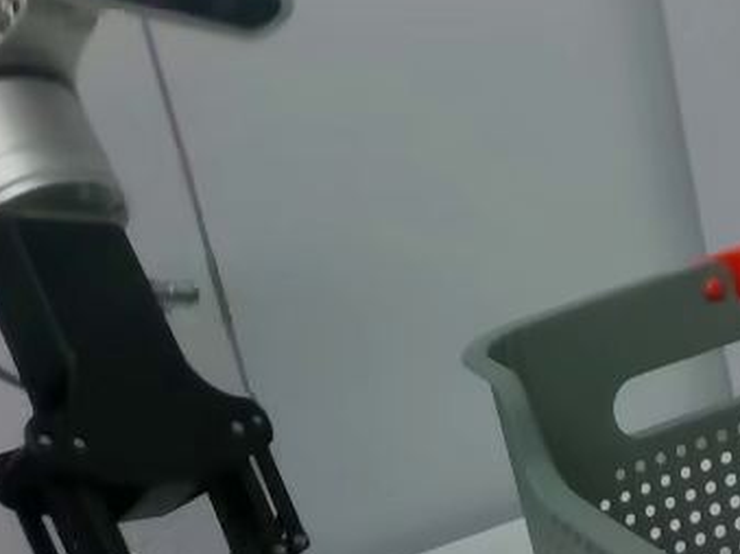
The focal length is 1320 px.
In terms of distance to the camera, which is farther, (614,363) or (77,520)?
(614,363)

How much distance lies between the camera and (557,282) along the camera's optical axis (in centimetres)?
82.0

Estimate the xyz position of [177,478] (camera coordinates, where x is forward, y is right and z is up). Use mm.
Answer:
(406, -59, -62)

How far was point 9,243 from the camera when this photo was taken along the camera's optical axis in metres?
0.42

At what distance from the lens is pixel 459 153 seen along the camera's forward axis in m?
0.79

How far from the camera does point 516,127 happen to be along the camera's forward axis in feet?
2.62

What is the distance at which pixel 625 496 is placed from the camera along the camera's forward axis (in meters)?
0.54

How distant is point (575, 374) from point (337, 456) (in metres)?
0.31

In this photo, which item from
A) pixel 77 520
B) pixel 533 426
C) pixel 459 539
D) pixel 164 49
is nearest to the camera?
pixel 77 520

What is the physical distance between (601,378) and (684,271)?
58 mm

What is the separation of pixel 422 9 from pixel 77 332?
42.0 cm

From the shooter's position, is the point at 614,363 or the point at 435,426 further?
the point at 435,426

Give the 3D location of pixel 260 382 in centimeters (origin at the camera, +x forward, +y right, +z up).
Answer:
(79.3, -6.5, -6.4)

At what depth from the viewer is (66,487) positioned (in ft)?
1.30

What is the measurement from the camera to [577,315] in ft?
1.73

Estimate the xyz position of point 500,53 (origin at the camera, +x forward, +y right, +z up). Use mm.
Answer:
(787, 78, 132)

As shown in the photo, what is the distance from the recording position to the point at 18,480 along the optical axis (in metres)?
0.40

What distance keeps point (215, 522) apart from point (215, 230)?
0.18 metres

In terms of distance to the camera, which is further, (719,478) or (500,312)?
(500,312)

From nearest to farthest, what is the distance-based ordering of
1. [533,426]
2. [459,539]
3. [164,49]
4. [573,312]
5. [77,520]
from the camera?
[77,520] → [533,426] → [573,312] → [164,49] → [459,539]

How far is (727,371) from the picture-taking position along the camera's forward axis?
2.763 feet

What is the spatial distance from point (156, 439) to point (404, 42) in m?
0.42

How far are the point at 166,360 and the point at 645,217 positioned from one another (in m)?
0.47
